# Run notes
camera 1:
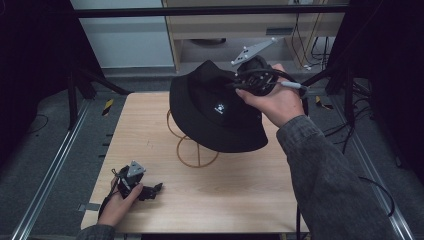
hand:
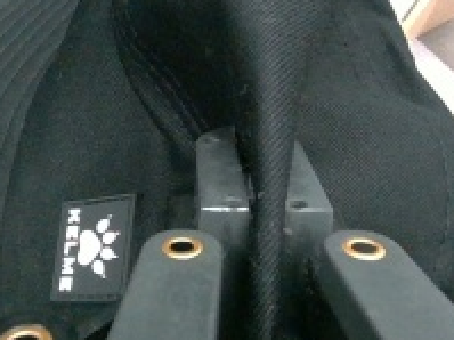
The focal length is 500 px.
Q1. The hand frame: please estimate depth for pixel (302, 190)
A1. The depth is 0.088m.

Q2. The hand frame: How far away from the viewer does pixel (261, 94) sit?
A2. It's roughly 0.089m from the lens.

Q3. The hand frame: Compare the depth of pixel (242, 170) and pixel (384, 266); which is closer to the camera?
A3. Pixel (384, 266).

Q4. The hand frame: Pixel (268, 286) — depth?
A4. Its depth is about 0.080m.

